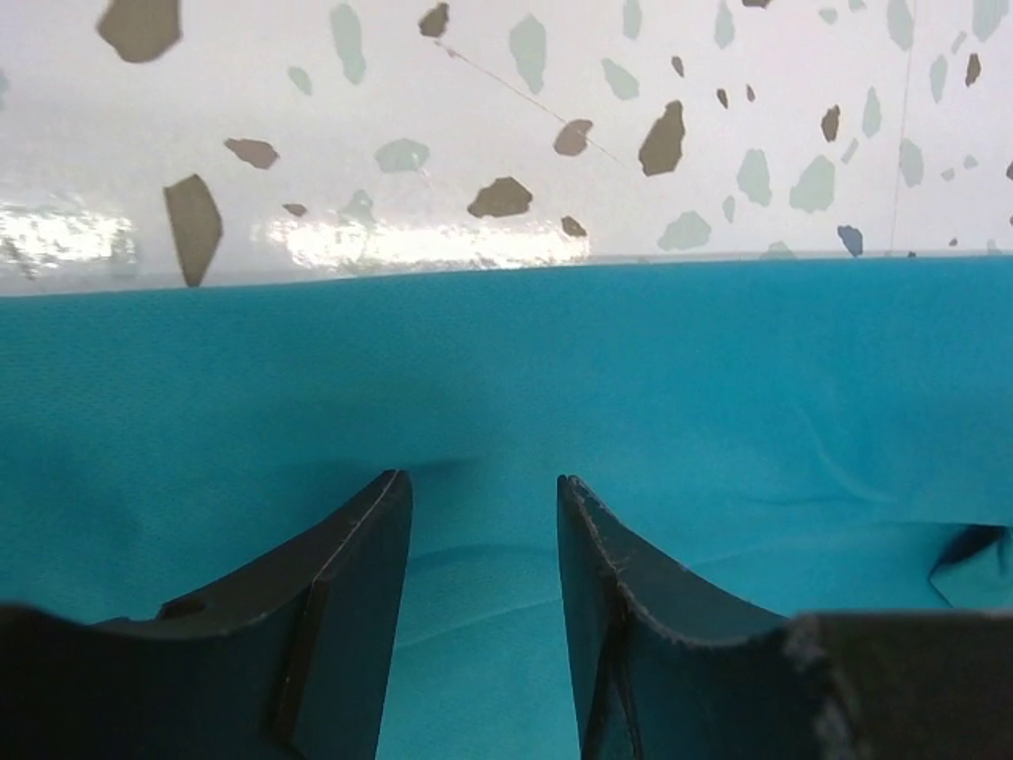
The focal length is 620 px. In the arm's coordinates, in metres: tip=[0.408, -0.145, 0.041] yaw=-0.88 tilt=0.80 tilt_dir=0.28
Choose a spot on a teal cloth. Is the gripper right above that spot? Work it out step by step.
Teal cloth: at (713, 396)
Where the gripper would land: (448, 460)
Gap right in the image: about 0.094 m
Gap up in the image: about 0.013 m
Image right, in the arm's axes = (cos(yaw), sin(yaw)) = (cos(-0.88), sin(-0.88)) = (0.637, -0.771)
Image up, in the arm's axes = (-sin(yaw), cos(yaw)) = (0.771, 0.637)
Move = gap right * image right + gap up * image up = 0.094 * (0.637, -0.771) + 0.013 * (0.771, 0.637) = (0.070, -0.064) m
Goal = tip + move = (0.408, -0.145) + (0.070, -0.064) = (0.478, -0.209) m
Distance to move = sqrt(0.070^2 + (-0.064)^2) = 0.095 m
Lined up (within 0.02 m)? 0.095 >= 0.02, so no
